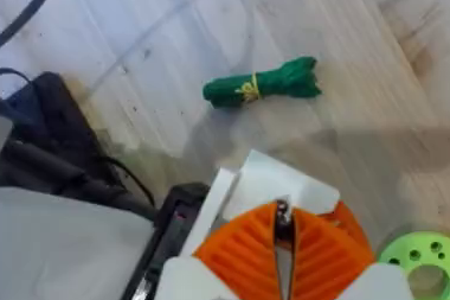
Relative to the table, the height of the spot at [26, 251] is 9.7 in.
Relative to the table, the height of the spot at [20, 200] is 9.8 in.
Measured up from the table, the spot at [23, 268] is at 9.6 in.
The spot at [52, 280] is 9.2 in above the table.
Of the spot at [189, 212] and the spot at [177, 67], the spot at [177, 67] is lower.
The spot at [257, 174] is 7.2 in above the table.
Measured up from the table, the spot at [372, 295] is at 11.8 in.
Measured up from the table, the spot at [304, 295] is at 11.8 in.
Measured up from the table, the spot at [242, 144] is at 0.0 in.
